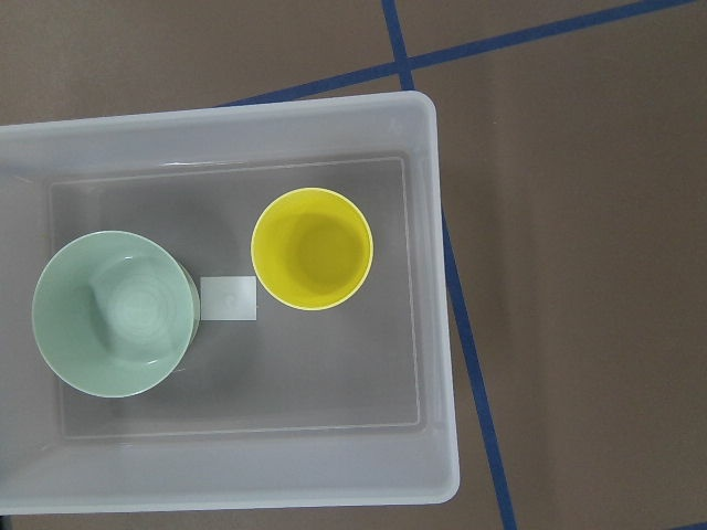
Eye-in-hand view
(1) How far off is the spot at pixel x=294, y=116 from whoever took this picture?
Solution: about 31.5 centimetres
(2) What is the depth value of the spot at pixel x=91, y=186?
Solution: about 41.3 centimetres
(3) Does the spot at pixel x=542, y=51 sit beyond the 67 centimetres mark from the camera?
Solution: nope
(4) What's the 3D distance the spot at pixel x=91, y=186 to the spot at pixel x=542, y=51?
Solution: about 36.9 centimetres
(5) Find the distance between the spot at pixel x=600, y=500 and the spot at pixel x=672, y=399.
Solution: about 9.3 centimetres
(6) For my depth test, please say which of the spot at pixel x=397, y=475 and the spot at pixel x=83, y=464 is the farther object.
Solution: the spot at pixel x=83, y=464
